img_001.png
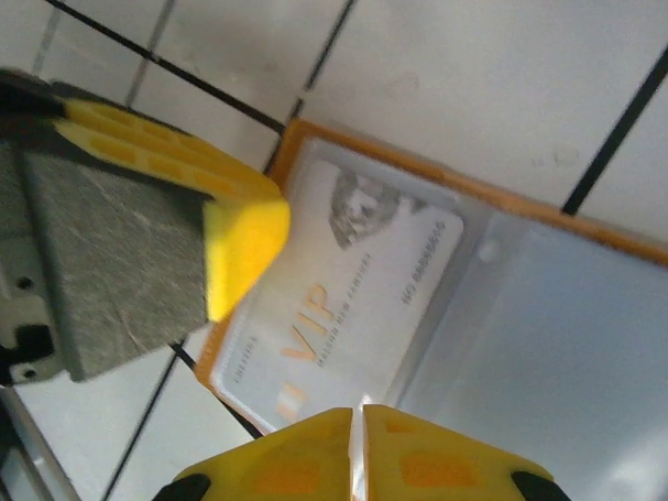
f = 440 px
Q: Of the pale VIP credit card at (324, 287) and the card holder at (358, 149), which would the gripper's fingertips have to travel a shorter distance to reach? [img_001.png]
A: The pale VIP credit card
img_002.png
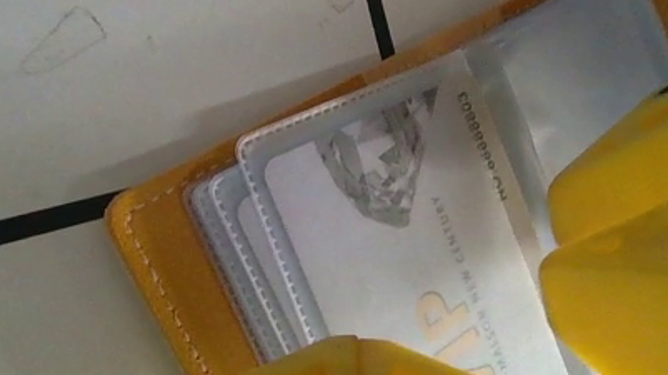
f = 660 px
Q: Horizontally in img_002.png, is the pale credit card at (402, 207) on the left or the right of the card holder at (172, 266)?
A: Right
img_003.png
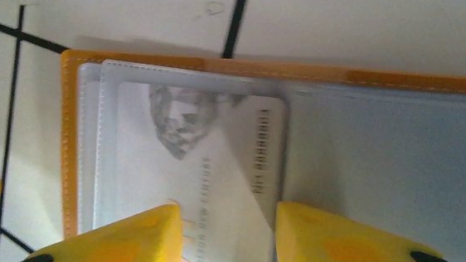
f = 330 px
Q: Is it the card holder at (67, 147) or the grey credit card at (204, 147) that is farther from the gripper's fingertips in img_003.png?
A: The card holder
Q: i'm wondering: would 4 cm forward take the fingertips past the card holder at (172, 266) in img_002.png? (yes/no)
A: Yes
